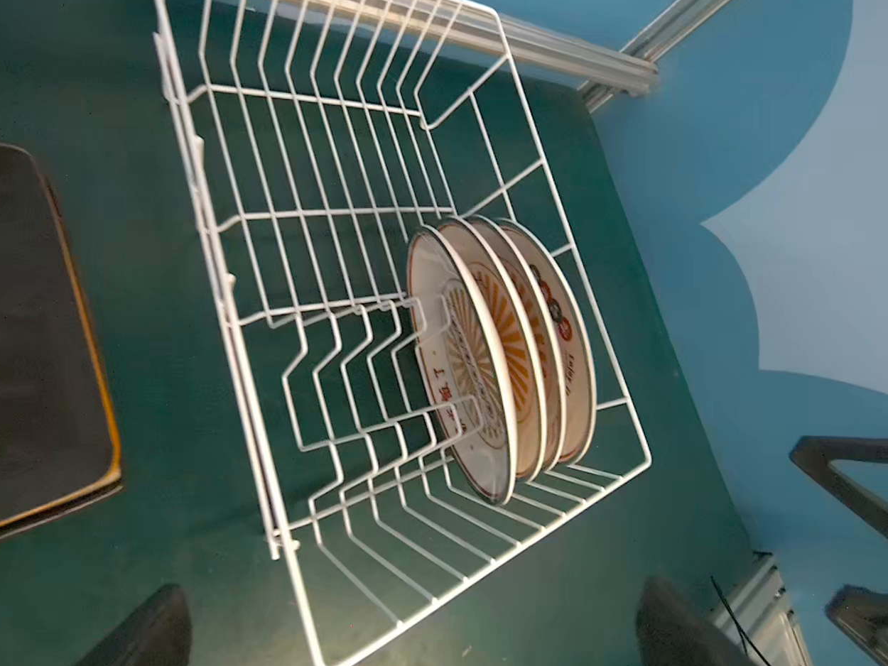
How far must you still advance to be level with the dish rack @ <330, 173>? Answer: around 15.8 in
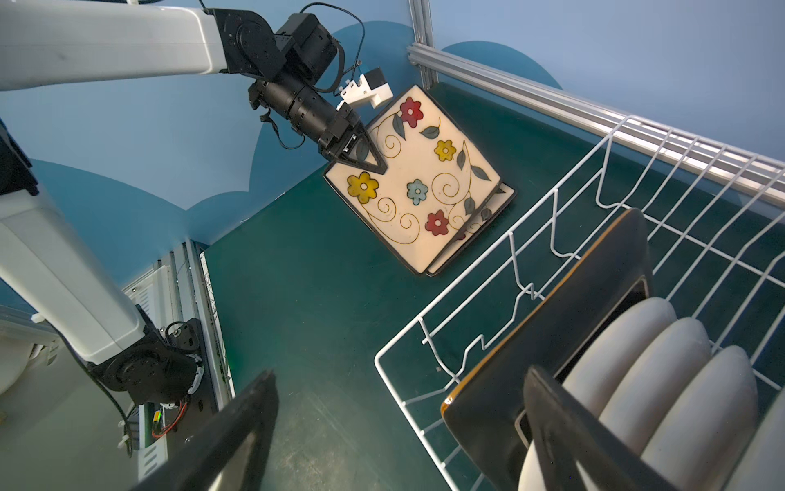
How far must you still advance to be level with the black-backed plate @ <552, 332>? Answer: around 2.6 in
